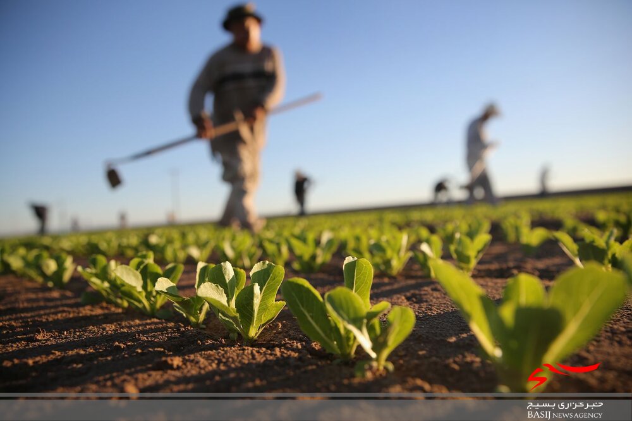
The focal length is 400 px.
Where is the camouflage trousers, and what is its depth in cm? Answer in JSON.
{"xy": [241, 179], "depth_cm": 311.9}
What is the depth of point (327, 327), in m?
0.726
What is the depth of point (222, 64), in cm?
313.0
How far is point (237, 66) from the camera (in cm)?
311.4
